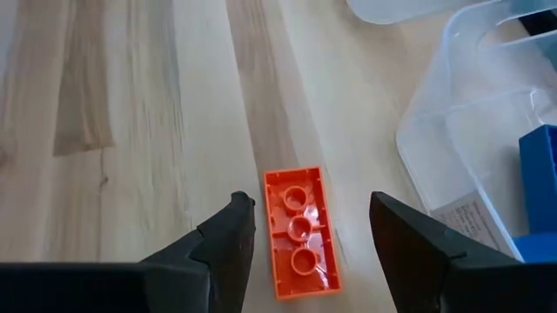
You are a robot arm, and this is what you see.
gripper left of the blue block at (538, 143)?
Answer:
Yes.
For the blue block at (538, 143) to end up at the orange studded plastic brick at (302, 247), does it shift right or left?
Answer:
Left.
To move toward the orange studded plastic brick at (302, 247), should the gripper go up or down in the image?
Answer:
Down.
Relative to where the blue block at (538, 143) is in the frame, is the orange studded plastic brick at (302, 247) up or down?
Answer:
Down.
